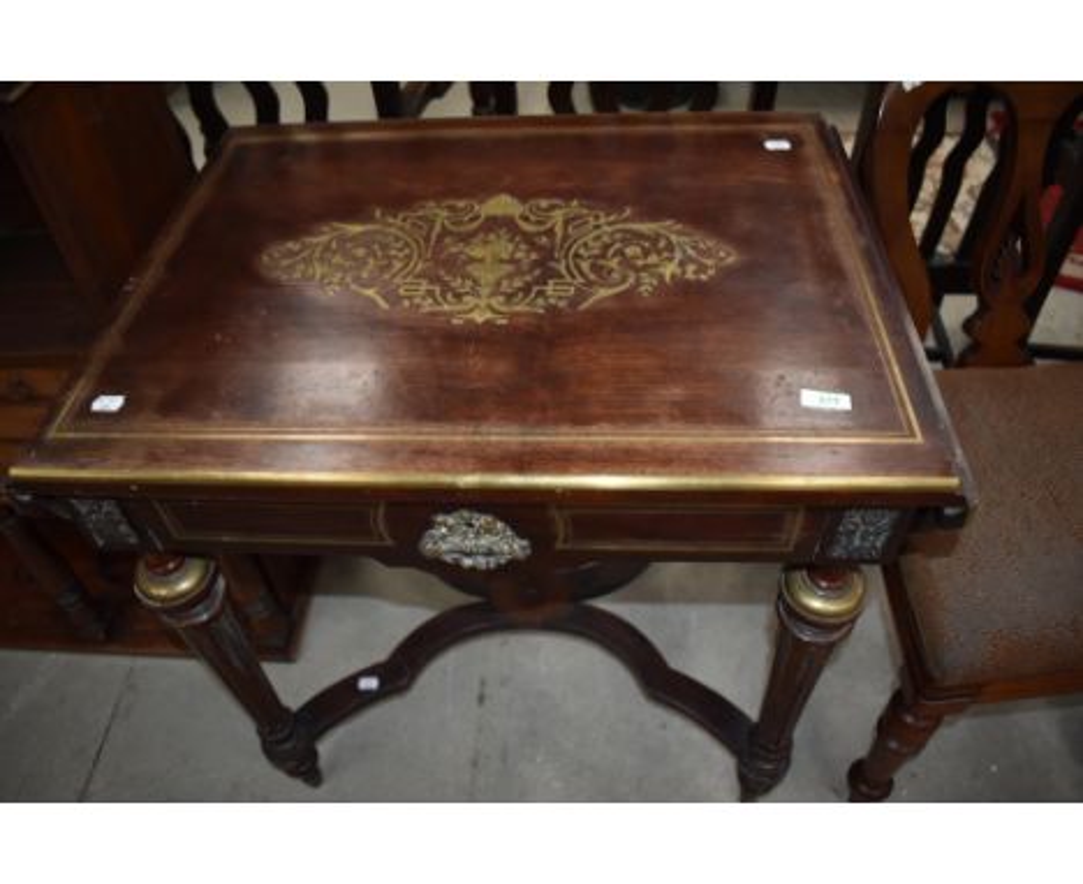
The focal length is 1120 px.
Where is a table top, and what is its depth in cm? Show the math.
Location: (512, 322)
Edge pixels: (102, 336), (901, 308)
Apparent span = √((901 - 102)² + (336 - 308)²) = 799 px
Actual span ≈ 54.6 cm
Depth = focal length × actual span / apparent span = 1120 × 54.6 / 799 = 76.5 cm
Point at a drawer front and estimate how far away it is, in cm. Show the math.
Location: (521, 528)
Edge pixels: (126, 507), (896, 535)
Apparent span = √((896 - 126)² + (535 - 507)²) = 771 px
Actual span ≈ 49.4 cm
Depth = focal length × actual span / apparent span = 1120 × 49.4 / 771 = 71.8 cm
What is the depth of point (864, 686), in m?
1.093
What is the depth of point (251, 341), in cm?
76.7
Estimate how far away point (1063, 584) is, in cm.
78.2
